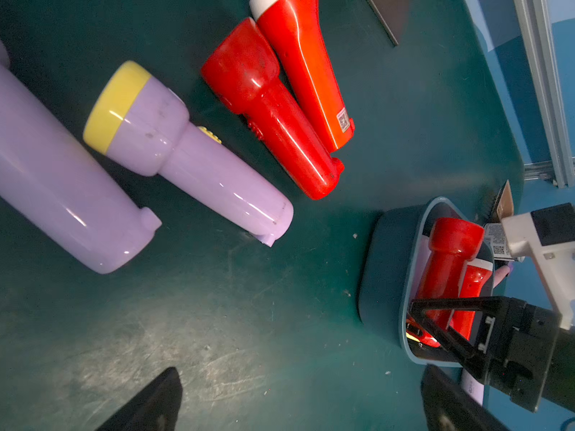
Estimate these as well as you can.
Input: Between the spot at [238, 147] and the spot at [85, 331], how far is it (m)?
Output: 0.142 meters.
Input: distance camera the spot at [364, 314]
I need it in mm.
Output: 250 millimeters.
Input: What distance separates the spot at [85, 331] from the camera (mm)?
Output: 140 millimeters.
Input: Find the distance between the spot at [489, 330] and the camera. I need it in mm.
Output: 173 millimeters.
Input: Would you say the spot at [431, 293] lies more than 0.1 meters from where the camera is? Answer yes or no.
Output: Yes.
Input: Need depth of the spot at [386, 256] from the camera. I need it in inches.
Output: 9.4 inches.
